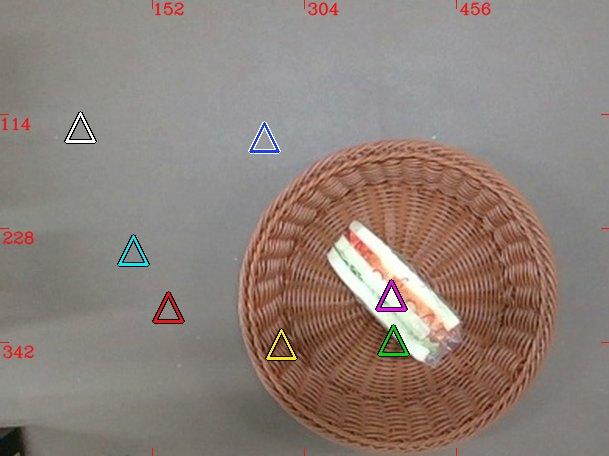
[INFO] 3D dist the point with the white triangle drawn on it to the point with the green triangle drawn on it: 14.5 inches.
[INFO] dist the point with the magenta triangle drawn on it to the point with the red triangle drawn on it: 9.3 inches.
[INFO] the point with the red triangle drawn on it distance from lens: 24.3 inches.
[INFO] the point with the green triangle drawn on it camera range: 23.2 inches.
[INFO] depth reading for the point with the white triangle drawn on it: 24.2 inches.
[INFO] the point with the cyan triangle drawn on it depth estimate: 24.3 inches.
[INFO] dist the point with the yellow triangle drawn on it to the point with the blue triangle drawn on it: 8.0 inches.
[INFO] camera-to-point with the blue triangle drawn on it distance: 23.7 inches.
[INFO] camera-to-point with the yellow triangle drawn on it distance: 23.0 inches.
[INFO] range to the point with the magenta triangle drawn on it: 20.0 inches.
